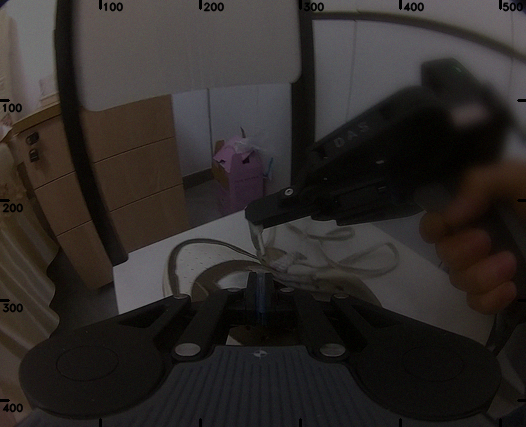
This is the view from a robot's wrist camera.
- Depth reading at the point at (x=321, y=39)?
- Its depth is about 482 millimetres.
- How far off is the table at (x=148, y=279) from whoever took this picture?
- Close to 258 millimetres.
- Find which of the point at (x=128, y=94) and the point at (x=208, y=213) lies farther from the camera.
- The point at (x=208, y=213), by depth.
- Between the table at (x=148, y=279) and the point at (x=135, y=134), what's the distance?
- About 415 millimetres, straight-line.
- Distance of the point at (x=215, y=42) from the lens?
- Roughly 232 millimetres from the viewpoint.
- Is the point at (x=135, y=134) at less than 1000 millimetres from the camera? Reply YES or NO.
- YES
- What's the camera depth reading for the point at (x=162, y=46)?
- It's about 204 millimetres away.
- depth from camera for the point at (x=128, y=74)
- 200 millimetres or so.
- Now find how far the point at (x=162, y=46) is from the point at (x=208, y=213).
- Best guess: 871 millimetres.
